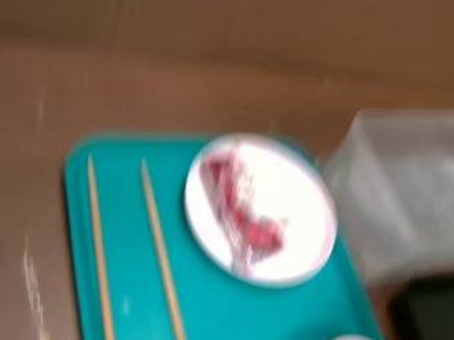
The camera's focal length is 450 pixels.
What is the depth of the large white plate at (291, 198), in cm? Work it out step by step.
Real span ≈ 18.9 cm
Edge pixels: (193, 160), (326, 260)
Span in the image = √((326 − 193)² + (260 − 160)²) = 166 px
Depth = focal length × real span / span in the image = 450 × 18.9 / 166 = 51.2 cm
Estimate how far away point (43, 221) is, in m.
0.424
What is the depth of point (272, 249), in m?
0.503
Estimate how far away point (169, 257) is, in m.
0.456
